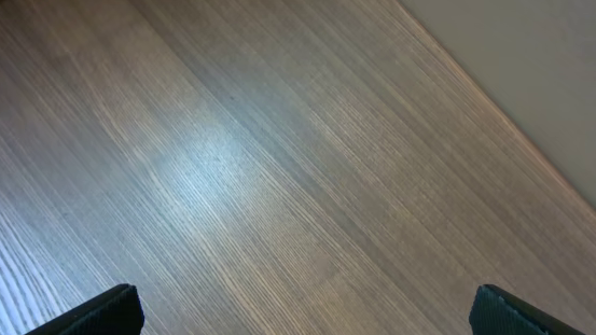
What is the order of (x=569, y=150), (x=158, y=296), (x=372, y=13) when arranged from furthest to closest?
(x=372, y=13), (x=569, y=150), (x=158, y=296)

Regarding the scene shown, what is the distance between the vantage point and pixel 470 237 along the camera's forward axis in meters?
0.38

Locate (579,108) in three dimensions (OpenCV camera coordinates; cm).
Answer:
(29.1, -6.1, 35.0)

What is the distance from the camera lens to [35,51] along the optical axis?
40.5cm

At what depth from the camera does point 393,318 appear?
0.35 meters

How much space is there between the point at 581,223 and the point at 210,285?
42.3 cm

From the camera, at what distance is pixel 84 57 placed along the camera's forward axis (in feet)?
1.33

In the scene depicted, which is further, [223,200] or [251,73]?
[251,73]

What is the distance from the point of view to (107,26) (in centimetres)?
42.1

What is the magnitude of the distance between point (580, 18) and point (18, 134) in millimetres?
558

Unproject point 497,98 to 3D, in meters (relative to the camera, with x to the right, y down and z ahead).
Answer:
(0.249, -0.086, 0.428)

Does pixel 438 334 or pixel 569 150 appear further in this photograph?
pixel 569 150

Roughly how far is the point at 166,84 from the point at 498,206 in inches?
15.91

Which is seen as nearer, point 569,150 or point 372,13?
point 569,150

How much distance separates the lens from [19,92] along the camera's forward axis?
38.9 centimetres

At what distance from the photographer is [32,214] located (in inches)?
13.83

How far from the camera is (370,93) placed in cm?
42.1

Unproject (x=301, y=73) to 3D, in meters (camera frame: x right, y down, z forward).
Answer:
(0.004, -0.112, 0.422)

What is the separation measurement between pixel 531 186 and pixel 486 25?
0.19 m

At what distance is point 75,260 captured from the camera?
13.43 inches

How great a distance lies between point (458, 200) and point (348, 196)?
127 millimetres

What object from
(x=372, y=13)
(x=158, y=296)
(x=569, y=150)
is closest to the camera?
(x=158, y=296)

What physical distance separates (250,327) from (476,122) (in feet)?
1.15
